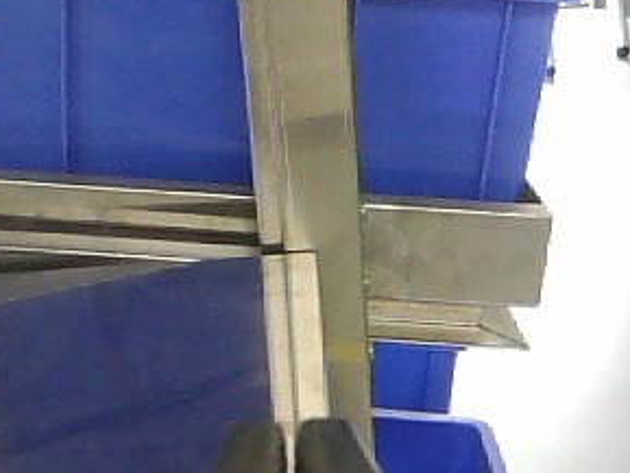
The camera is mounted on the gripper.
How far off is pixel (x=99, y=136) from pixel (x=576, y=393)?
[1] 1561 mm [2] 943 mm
1
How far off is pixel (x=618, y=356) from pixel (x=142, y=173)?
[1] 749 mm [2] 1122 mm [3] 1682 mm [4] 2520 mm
3
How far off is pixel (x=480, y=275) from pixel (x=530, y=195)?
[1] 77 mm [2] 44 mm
1
